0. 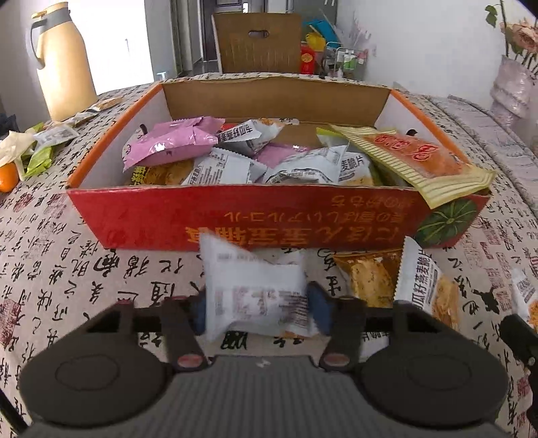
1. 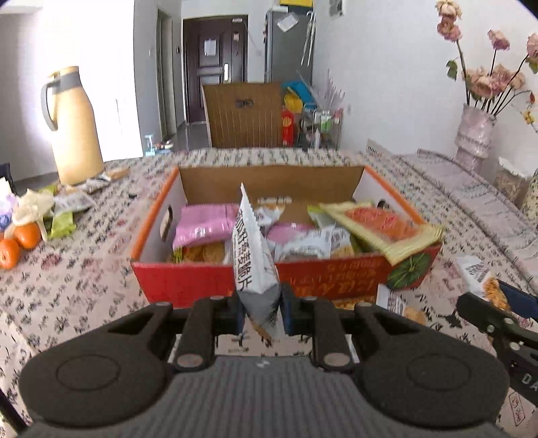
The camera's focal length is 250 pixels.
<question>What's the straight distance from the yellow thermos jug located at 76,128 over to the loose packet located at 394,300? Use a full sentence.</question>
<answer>The real-world distance between the yellow thermos jug located at 76,128 and the loose packet located at 394,300 is approximately 70.4 cm.</answer>
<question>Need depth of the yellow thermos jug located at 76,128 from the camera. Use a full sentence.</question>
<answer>In this image, the depth of the yellow thermos jug located at 76,128 is roughly 45.2 cm.</answer>
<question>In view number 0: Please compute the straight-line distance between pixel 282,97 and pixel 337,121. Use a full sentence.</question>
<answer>The distance from pixel 282,97 to pixel 337,121 is 8.8 cm.</answer>
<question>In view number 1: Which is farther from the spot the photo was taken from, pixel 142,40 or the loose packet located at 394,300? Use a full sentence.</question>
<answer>Between pixel 142,40 and the loose packet located at 394,300, the greater distance from the camera belongs to pixel 142,40.</answer>
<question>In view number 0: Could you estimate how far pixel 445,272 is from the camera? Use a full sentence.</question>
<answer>Pixel 445,272 lies at roughly 17.5 cm from the camera.</answer>
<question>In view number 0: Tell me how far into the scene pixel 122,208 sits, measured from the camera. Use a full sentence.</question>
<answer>Pixel 122,208 sits 14.6 cm from the camera.</answer>
